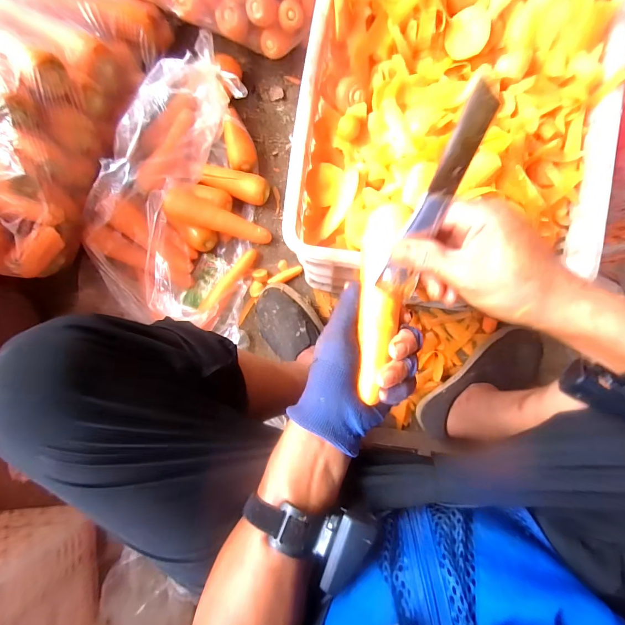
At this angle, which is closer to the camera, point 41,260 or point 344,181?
point 344,181

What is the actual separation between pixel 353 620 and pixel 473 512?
0.143 metres

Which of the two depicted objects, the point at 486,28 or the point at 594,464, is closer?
the point at 594,464

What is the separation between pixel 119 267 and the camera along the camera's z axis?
0.608 metres

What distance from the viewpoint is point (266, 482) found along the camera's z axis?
305 mm

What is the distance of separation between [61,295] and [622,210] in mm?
1065

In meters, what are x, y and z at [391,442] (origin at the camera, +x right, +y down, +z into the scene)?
(0.145, 0.239, 0.618)

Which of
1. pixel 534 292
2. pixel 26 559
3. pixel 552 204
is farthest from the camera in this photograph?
pixel 26 559

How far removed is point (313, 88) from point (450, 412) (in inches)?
20.28

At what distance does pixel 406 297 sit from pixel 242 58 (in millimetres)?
654

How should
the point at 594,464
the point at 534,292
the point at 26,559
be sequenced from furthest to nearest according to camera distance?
the point at 26,559 > the point at 594,464 > the point at 534,292

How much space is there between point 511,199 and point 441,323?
313 millimetres

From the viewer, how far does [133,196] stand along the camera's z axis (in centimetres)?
58.3

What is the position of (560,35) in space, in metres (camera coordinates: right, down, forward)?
(0.283, -0.317, 0.385)

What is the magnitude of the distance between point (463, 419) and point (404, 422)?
0.128 metres

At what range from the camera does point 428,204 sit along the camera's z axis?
0.261 metres

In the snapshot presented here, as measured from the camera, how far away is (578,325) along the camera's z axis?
23.7cm

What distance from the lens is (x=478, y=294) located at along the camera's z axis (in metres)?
0.260

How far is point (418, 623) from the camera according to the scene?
262 mm

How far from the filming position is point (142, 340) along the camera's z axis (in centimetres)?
29.2

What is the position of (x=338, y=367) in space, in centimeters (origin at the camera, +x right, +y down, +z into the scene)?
(2.3, 4.9, 30.1)

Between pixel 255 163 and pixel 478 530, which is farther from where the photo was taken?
pixel 255 163

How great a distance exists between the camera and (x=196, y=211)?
0.593 metres
